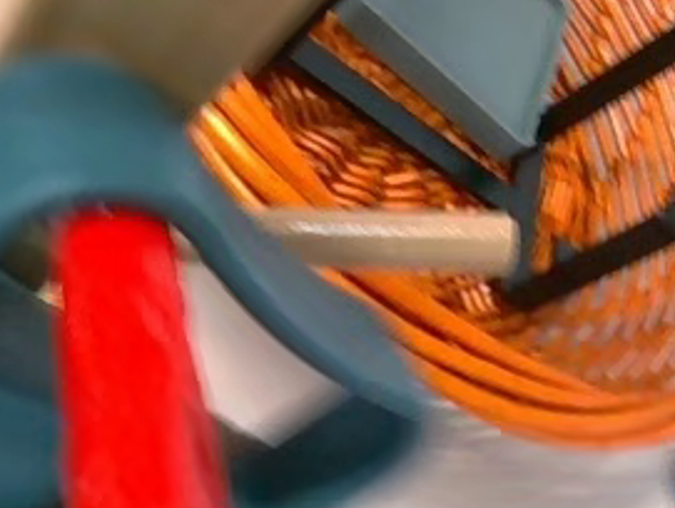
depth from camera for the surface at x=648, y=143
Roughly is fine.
I'd say 35 cm.

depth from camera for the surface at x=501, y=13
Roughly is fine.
I'd say 33 cm.

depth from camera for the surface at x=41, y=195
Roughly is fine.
I'd say 8 cm.

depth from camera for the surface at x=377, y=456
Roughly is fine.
I'd say 11 cm.

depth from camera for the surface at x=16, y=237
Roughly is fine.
I'd say 8 cm.

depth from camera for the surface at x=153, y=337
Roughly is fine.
I'd say 7 cm.

